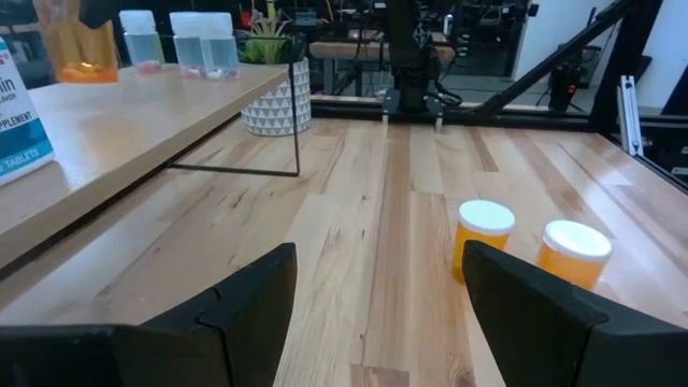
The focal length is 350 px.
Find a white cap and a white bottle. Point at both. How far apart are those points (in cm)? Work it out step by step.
White cap: pixel (486, 216), depth ≈ 28.5 cm
White bottle: pixel (27, 155), depth ≈ 16.3 cm
Difference across the image ≈ 26.7 cm
Depth difference = 28.5 - 16.3 = 12.2 cm
Distance = √(difference across the image² + depth difference²) = √(26.7² + 12.2²) = 29.4 cm
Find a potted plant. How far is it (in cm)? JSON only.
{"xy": [271, 48], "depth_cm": 58.5}
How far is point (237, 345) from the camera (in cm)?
6.5
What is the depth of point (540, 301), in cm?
7.0
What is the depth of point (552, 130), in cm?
68.2
